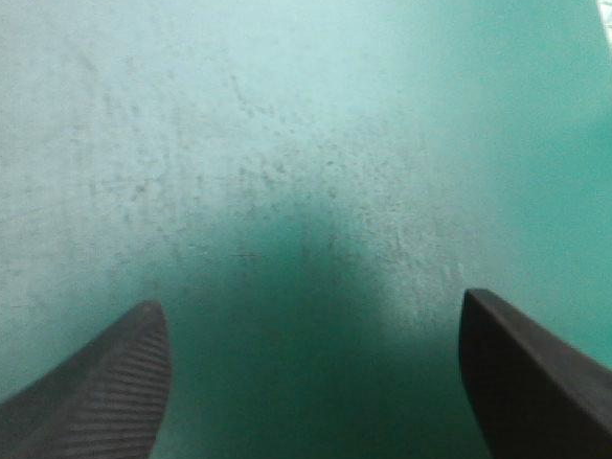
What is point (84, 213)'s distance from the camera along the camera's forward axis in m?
0.282

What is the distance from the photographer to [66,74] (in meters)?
0.289

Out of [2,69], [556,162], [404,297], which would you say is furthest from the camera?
[556,162]

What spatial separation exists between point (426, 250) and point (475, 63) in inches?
9.06

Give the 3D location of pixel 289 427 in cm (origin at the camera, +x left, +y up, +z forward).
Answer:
(1.0, -12.2, 33.0)

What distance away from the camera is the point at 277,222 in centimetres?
35.5

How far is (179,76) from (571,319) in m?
0.444

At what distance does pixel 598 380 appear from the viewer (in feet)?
0.277

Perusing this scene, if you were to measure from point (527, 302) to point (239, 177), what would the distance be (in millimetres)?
312

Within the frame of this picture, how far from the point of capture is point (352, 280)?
382mm

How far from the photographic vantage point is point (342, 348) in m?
0.365

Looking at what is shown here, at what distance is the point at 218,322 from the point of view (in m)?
0.315

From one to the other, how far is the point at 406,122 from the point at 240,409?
0.901ft

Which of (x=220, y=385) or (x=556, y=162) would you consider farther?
(x=556, y=162)

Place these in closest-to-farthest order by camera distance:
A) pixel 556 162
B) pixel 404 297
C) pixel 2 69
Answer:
pixel 2 69, pixel 404 297, pixel 556 162

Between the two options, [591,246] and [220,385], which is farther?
[591,246]

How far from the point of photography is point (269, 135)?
364 millimetres

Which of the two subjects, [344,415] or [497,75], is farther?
[497,75]

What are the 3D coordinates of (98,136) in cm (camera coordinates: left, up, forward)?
(11.8, 5.3, 29.3)

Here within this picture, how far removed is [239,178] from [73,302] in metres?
0.126

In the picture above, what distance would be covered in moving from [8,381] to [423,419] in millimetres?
276

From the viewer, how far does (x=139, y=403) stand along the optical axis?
10.5cm

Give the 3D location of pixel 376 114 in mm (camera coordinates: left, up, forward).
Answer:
(-59, 97, 432)
